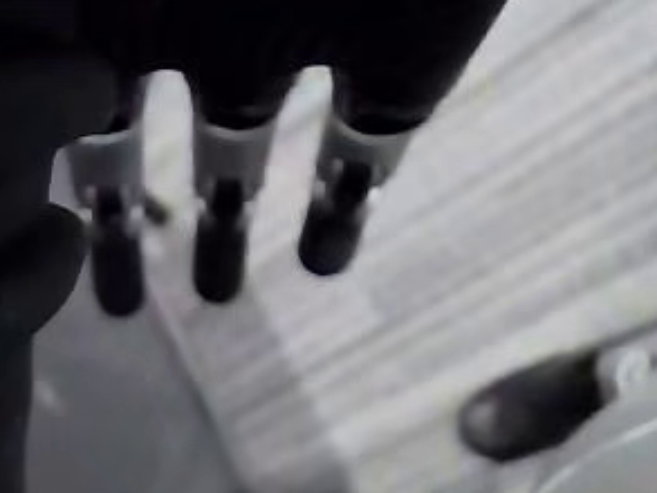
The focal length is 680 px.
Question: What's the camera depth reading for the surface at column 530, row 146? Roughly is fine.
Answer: Around 61 cm.

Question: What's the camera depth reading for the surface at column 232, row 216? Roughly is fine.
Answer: Around 17 cm.

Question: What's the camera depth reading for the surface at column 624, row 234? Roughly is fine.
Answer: Around 58 cm.

